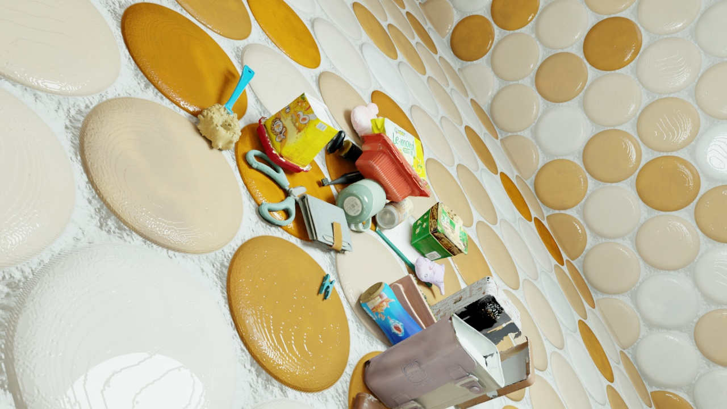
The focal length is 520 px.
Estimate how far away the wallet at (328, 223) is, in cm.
101.5
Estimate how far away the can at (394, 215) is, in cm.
124.5
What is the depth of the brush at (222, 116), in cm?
97.1
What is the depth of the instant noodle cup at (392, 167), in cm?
119.7
